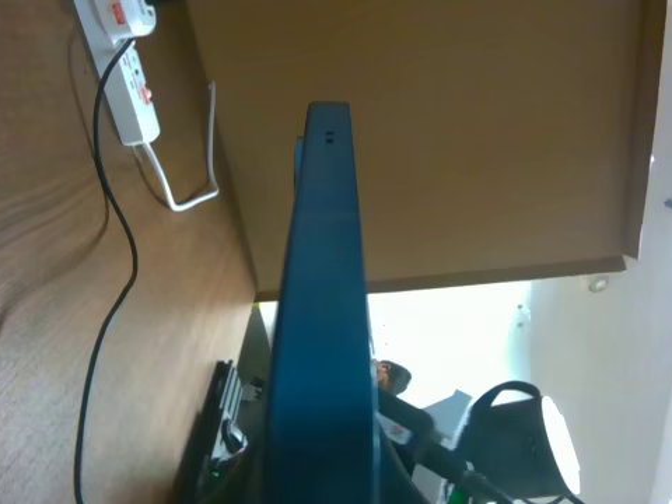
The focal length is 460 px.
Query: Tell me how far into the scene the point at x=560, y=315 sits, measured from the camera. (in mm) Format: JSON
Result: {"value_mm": 2802}
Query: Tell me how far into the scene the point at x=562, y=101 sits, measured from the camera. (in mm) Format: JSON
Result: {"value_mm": 802}
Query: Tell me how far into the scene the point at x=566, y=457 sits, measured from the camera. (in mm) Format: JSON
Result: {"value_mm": 271}
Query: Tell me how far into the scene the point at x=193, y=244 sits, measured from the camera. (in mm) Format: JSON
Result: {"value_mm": 639}
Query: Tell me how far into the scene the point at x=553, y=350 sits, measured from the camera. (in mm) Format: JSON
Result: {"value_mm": 2891}
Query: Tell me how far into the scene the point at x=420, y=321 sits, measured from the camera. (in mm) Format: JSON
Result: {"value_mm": 2820}
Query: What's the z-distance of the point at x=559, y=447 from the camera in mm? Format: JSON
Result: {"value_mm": 271}
